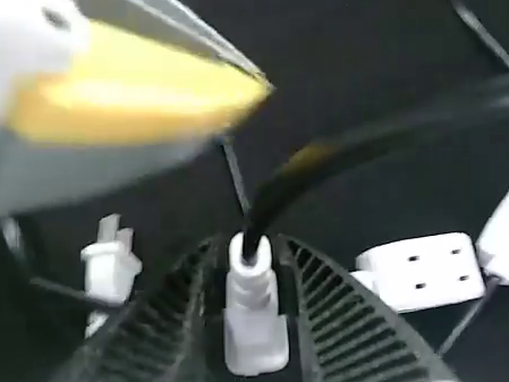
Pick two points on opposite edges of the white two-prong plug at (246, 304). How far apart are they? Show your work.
True span ≈ 1.2 cm
Edges: (226, 304), (278, 304)
Span in pixels = 278 - 226 = 52 px
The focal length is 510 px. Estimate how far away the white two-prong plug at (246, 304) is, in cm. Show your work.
Distance = focal length · true span / span in pixels = 510 · 1.2 / 52 = 11.8 cm
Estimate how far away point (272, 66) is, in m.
0.262
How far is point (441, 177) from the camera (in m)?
0.263
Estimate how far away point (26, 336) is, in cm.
19.1
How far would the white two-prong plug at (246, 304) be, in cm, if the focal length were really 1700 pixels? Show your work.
Distance = focal length · true span / span in pixels = 1700 · 1.2 / 52 = 39.2 cm
